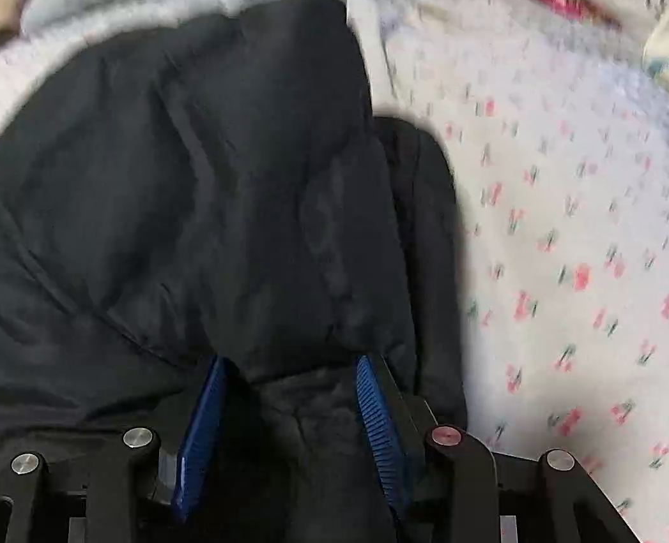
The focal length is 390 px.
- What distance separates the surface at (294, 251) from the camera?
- The depth is 14.0 cm.
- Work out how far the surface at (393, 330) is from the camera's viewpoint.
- Looks like 14.2 cm.
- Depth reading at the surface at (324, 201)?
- It's 14.7 cm away.
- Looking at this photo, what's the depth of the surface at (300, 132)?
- Somewhere near 14.8 cm.
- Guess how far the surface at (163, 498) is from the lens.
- Roughly 6.0 cm from the viewpoint.
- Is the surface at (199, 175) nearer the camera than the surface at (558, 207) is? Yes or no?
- Yes
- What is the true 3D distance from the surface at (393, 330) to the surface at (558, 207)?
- It comes to 15.8 cm.
